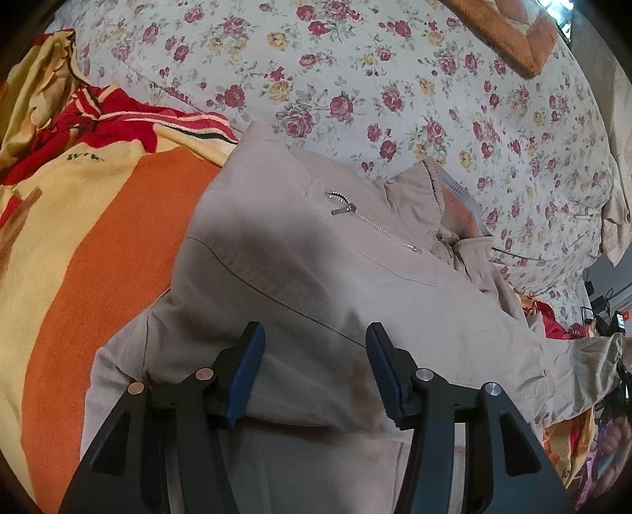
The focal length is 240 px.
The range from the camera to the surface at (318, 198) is 19.2 centimeters.
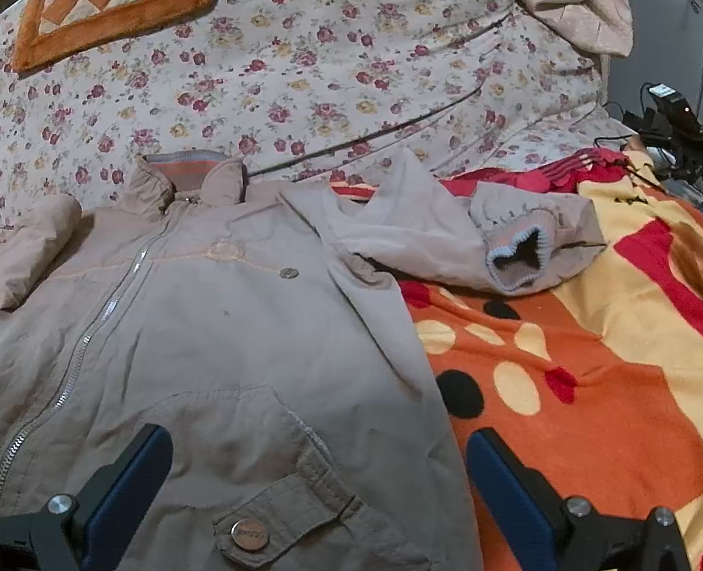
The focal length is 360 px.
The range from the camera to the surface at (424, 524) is 12.6 centimeters.
